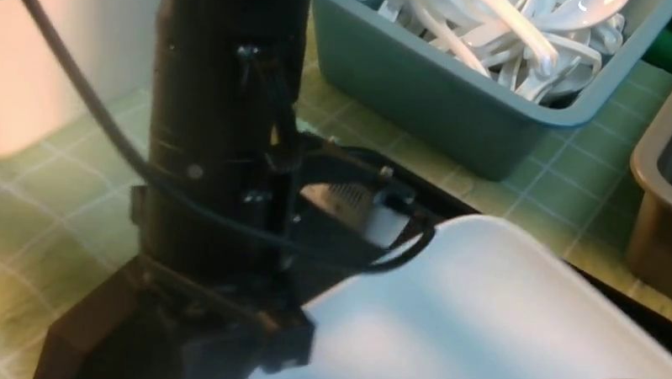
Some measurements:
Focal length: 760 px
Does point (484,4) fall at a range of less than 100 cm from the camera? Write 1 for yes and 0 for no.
1
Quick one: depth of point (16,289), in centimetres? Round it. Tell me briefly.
It's 40 cm away.
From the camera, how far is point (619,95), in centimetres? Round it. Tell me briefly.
The camera is 59 cm from point (619,95).
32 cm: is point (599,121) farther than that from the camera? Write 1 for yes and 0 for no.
1
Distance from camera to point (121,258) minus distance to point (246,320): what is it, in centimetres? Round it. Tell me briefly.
About 13 cm further away.
